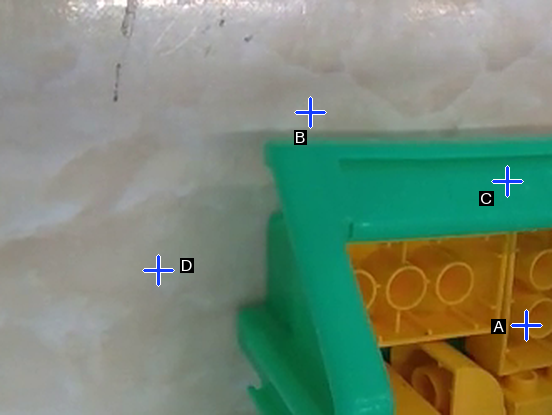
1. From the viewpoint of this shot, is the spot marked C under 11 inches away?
Yes
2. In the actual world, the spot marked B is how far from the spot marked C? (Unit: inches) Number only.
2.3
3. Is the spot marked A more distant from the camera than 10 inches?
No
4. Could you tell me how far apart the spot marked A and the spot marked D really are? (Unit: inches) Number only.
4.4
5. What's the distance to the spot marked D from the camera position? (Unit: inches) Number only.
7.2
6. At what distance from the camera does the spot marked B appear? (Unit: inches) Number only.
7.4
